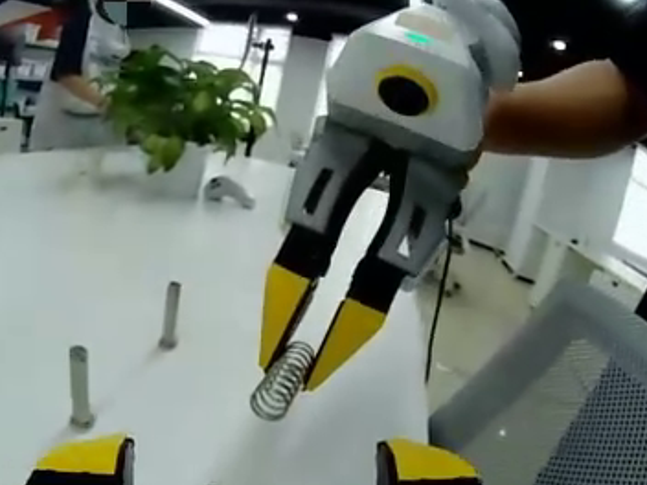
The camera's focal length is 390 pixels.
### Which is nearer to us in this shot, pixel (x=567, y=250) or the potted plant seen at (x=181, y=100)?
The potted plant seen at (x=181, y=100).

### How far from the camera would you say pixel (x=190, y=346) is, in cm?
30.9 centimeters.

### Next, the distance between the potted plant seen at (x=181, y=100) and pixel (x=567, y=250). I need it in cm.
363.5 centimeters.

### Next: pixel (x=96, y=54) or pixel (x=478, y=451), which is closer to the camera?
Pixel (x=478, y=451).

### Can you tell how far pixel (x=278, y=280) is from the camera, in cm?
17.7 centimeters.

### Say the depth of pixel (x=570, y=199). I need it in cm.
420.0 centimeters.

